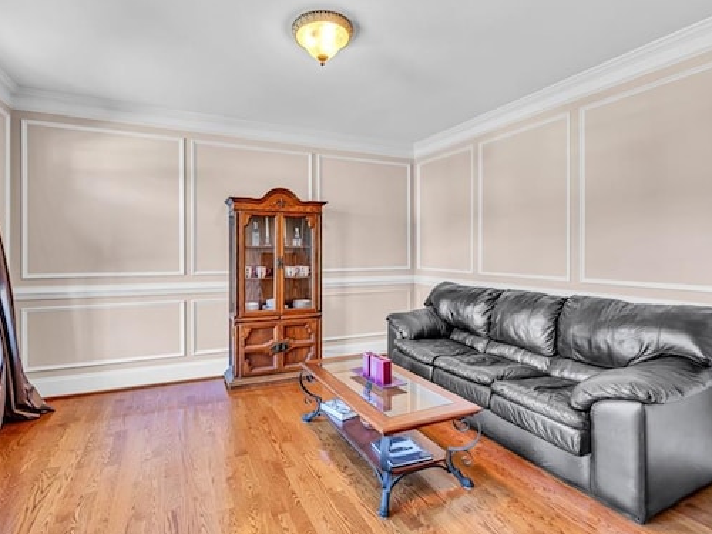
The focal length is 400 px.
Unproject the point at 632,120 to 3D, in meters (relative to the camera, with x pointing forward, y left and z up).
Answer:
(2.92, -1.96, 1.05)

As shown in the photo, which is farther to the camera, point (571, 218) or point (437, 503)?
point (571, 218)

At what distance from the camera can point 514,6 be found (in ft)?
7.32

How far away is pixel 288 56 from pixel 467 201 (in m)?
2.48

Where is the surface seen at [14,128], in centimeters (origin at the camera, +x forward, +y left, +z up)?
(324, 290, 117)

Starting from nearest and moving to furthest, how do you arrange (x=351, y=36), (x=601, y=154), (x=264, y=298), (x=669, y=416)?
1. (x=669, y=416)
2. (x=351, y=36)
3. (x=601, y=154)
4. (x=264, y=298)

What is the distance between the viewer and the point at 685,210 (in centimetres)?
269

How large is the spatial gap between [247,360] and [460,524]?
2.42 m

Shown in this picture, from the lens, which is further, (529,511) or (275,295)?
(275,295)

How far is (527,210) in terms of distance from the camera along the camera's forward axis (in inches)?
147

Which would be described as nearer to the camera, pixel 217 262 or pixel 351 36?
pixel 351 36

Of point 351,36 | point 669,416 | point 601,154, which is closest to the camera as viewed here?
point 669,416

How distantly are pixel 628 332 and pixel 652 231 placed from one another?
77 centimetres

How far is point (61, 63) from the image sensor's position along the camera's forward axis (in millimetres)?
2779

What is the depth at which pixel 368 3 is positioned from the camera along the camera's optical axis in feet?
7.10

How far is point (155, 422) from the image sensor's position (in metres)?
3.04

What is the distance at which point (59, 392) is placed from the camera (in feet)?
11.3

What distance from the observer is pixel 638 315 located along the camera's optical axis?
103 inches

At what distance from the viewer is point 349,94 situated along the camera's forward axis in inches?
137

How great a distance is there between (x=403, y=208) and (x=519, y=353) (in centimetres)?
248

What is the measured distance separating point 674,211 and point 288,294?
316cm

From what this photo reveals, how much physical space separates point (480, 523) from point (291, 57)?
2993 mm

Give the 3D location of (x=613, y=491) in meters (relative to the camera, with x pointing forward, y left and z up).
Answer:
(2.08, -1.26, -1.10)
